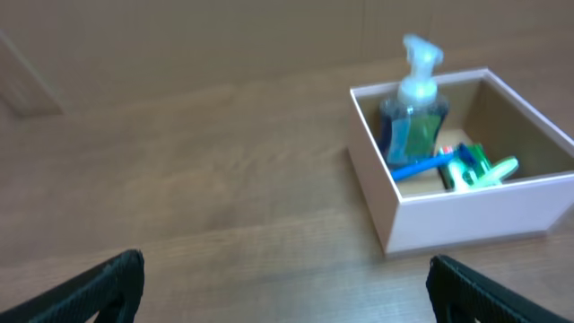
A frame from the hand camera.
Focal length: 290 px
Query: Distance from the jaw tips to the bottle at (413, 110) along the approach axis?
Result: That'd be 26.1 centimeters.
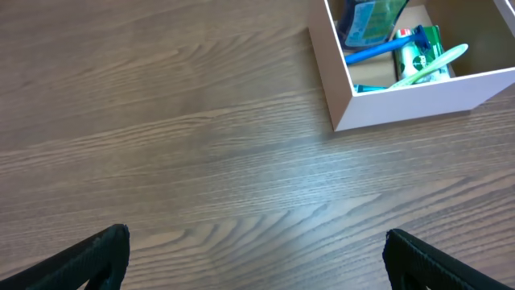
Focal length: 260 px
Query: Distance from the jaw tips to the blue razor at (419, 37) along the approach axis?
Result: That'd be 30.2 centimeters.
